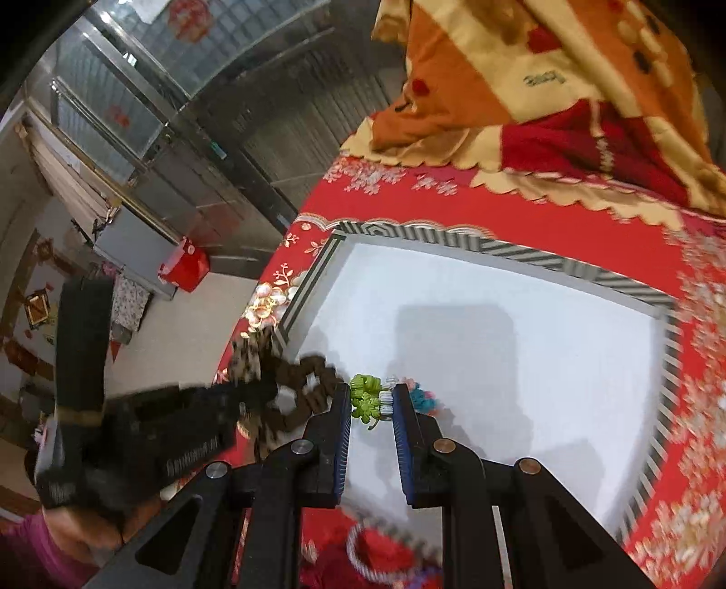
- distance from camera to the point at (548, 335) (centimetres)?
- 18.2 centimeters
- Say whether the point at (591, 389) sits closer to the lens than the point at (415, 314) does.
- yes
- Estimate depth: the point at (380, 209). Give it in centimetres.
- 31.8 centimeters
